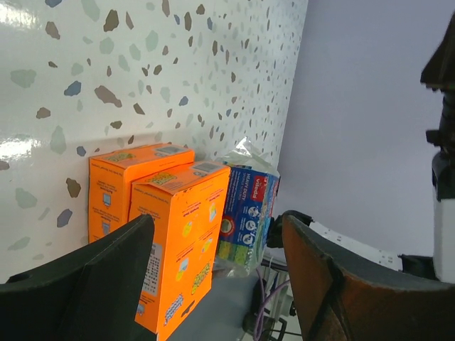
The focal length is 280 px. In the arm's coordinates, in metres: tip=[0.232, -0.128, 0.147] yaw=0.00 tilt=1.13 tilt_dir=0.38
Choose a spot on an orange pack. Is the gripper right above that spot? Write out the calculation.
Orange pack: pixel (183, 197)
Where the gripper would land: (48, 163)
Offset right in the image ≈ 0.045 m
Offset up in the image ≈ -0.030 m
Image right, in the arm's axes = (cos(yaw), sin(yaw)) = (cos(0.00), sin(0.00)) = (1.000, 0.000)
Image up, in the arm's axes = (-sin(yaw), cos(yaw)) = (0.000, 1.000)
Move = offset right · image right + offset up · image up = 0.045 · (1.000, 0.000) + (-0.030) · (0.000, 1.000) = (0.045, -0.030) m
New position = tip + move = (0.232, -0.128) + (0.045, -0.030) = (0.277, -0.158) m
Distance to move = √(0.045² + (-0.030)²) = 0.054 m
Lined up (within 0.02 m)? 0.054 ≥ 0.02, so no
